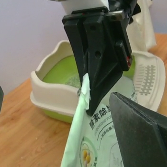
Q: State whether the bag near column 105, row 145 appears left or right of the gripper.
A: Right
